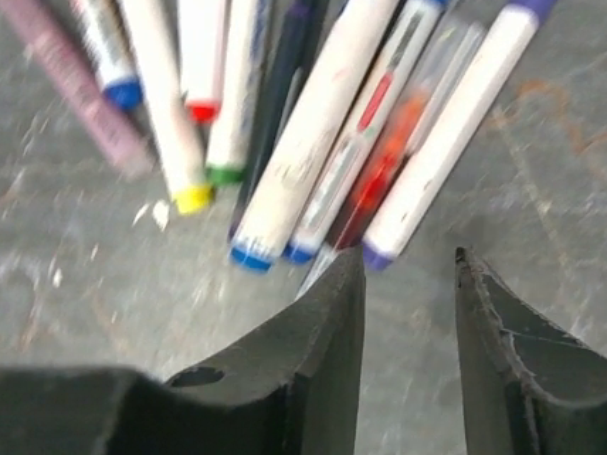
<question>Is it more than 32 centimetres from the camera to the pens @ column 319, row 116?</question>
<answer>no</answer>
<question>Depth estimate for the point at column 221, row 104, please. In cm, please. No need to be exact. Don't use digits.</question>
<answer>twenty centimetres</answer>
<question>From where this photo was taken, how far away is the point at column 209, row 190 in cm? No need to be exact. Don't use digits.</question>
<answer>twenty-one centimetres</answer>
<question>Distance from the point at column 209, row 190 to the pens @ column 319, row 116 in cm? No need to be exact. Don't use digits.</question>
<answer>five centimetres</answer>
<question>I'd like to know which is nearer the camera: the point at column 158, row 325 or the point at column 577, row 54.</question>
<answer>the point at column 577, row 54</answer>
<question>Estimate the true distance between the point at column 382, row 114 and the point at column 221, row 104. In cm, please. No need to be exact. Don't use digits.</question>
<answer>five centimetres</answer>
